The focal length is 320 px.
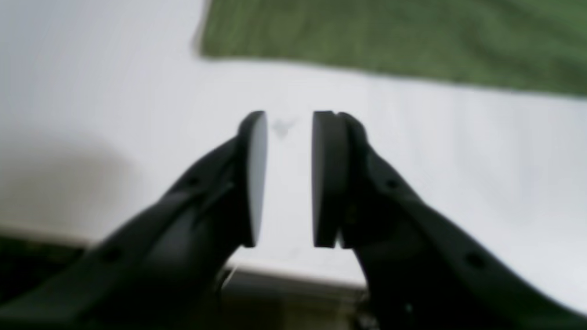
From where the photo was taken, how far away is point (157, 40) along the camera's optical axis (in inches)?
9.40

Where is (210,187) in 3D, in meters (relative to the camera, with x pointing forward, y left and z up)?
(0.083, 0.022, -0.006)

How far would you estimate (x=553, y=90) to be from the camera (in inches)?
8.80

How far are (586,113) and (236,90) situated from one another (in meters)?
0.25

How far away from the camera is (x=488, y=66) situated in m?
0.23

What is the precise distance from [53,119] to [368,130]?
223 millimetres

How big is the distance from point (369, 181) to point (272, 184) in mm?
128

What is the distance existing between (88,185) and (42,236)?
4.1 cm

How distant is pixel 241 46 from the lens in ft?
0.77

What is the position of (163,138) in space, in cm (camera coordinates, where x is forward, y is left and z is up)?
(21.7, 8.9, 1.8)

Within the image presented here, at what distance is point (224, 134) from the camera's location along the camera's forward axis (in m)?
0.22

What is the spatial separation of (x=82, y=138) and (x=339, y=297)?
201mm

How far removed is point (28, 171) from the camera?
21.3cm

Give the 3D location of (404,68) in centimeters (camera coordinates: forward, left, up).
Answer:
(23.0, -8.2, 7.1)

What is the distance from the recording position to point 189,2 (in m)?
0.25

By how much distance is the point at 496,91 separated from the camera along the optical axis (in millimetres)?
224

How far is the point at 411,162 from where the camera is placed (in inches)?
8.30

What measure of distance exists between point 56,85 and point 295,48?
17.9cm
